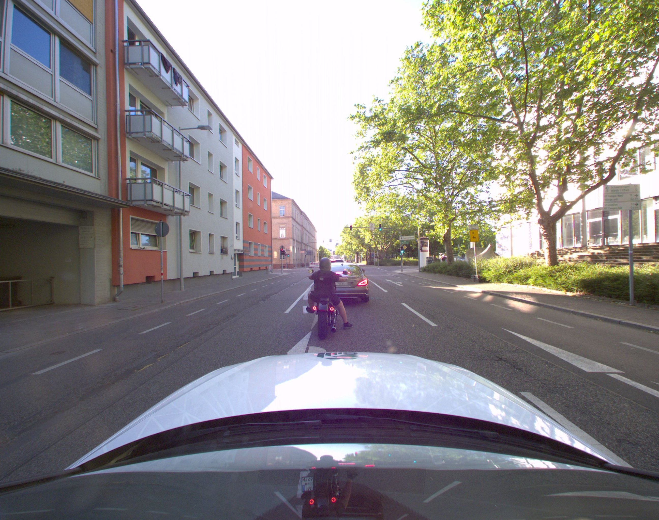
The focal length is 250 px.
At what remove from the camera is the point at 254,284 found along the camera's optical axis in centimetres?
1760

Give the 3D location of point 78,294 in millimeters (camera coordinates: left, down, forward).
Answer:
(9355, 1316, 9039)

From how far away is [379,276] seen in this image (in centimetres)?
2195

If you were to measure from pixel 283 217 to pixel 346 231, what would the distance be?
3043 cm

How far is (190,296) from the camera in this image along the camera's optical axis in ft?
36.4

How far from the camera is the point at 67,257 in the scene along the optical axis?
9064 millimetres

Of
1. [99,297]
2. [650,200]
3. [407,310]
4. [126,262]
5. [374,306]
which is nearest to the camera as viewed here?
[407,310]

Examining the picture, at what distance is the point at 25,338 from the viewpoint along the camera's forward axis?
534 cm

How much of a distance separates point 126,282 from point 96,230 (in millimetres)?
2242

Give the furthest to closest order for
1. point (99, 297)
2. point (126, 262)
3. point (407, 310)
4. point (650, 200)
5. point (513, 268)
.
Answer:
point (650, 200) → point (513, 268) → point (126, 262) → point (99, 297) → point (407, 310)

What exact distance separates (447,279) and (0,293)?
2098 centimetres

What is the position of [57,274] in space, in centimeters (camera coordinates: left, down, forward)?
(1016, 56, 906)

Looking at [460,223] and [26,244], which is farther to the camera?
[460,223]

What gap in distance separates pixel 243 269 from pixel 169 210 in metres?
11.6

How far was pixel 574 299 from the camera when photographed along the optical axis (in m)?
8.30

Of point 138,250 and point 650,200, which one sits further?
point 650,200

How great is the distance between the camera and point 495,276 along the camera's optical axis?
1351 centimetres

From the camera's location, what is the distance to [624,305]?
282 inches

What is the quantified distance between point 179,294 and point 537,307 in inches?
562

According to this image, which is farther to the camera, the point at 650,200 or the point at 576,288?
the point at 650,200

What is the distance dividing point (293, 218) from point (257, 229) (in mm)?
23855

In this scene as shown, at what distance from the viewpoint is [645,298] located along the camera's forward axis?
7107 millimetres

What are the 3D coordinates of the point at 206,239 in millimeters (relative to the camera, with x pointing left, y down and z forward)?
(8324, -1256, 16030)
